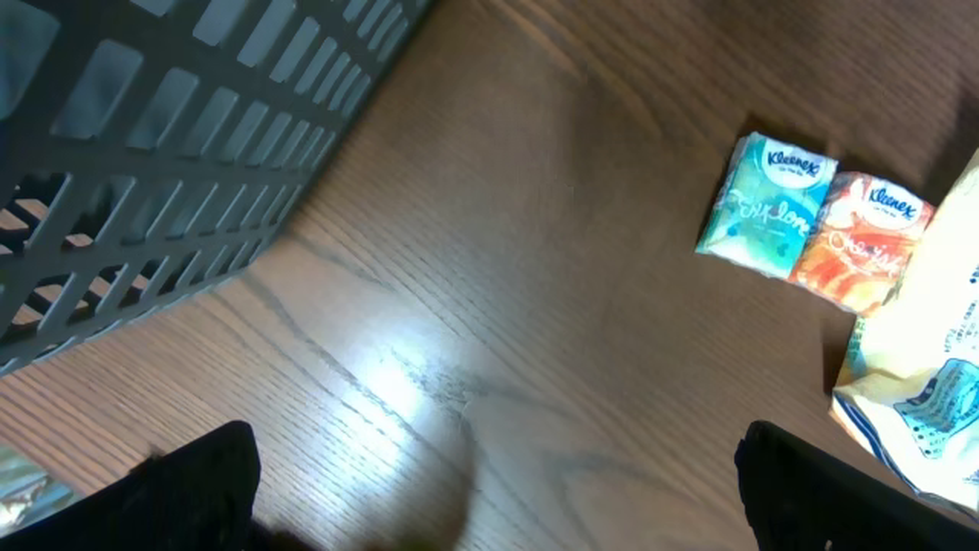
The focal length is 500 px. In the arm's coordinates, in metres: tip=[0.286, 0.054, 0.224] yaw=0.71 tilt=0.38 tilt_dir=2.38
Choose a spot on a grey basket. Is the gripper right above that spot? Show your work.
Grey basket: at (181, 101)
Where the gripper would land: (504, 301)
Gap right in the image: about -0.099 m
Gap up in the image: about 0.081 m
Image right, in the arm's axes = (cos(yaw), sin(yaw)) = (cos(0.71), sin(0.71)) = (0.758, 0.652)
Image up, in the arm's axes = (-sin(yaw), cos(yaw)) = (-0.652, 0.758)
Move = gap right * image right + gap up * image up = -0.099 * (0.758, 0.652) + 0.081 * (-0.652, 0.758) = (-0.128, -0.003) m
Goal = tip + move = (0.286, 0.054) + (-0.128, -0.003) = (0.158, 0.051) m
Length of the move = sqrt((-0.128)^2 + (-0.003)^2) = 0.128 m
Lined up (within 0.02 m)? 0.128 >= 0.02, so no
